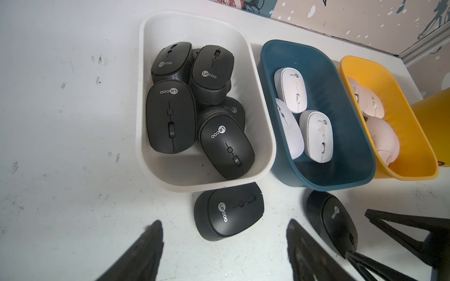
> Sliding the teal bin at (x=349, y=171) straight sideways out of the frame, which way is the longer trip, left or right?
left
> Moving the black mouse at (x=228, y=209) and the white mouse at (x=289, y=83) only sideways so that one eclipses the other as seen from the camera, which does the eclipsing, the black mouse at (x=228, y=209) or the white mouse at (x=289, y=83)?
the black mouse
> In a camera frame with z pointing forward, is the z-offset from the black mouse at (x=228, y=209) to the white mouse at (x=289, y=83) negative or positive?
positive
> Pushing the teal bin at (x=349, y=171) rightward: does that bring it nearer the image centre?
no
